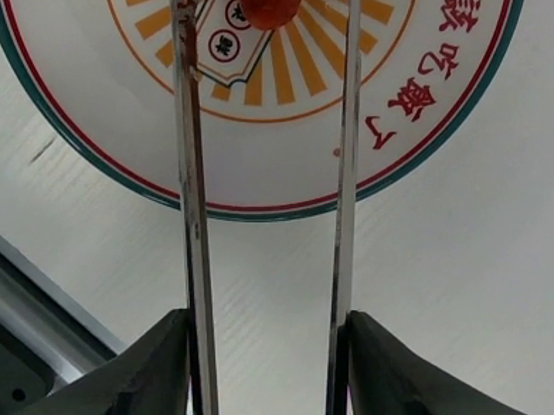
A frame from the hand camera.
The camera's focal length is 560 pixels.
Question: I'm checking: the spot at (x=139, y=65) further than 9 cm from the camera? Answer yes or no.
Answer: yes

Question: How far back from the lens is the spot at (x=153, y=218)?
Answer: approximately 24.5 cm

Question: What distance separates the spot at (x=512, y=149) from the camera?
Answer: approximately 24.2 cm

Question: I need to know: is the spot at (x=353, y=163) over 30 cm from the camera? Answer yes or no.
Answer: no

Question: Camera-to-spot at (x=7, y=333) range?
Answer: approximately 25.1 cm

Question: What's the distance from my viewpoint to the spot at (x=160, y=133)?
Answer: approximately 22.8 cm

